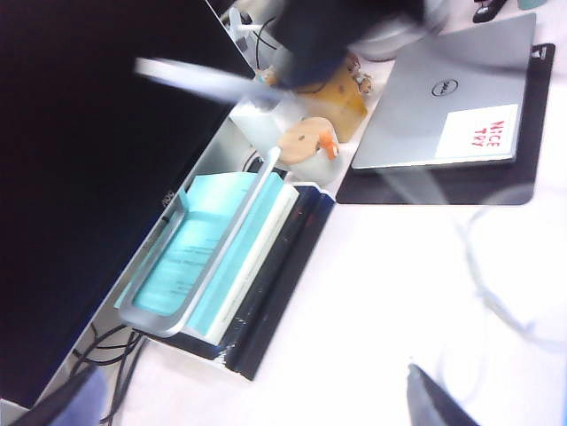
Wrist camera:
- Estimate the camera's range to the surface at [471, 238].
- 18.7 inches
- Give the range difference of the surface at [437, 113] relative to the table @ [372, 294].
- 4.5 inches
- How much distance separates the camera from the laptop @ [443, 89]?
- 25.1 inches
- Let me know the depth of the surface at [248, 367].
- 19.6 inches
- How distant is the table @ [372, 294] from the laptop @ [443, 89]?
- 14.0 inches
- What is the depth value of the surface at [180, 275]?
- 21.6 inches
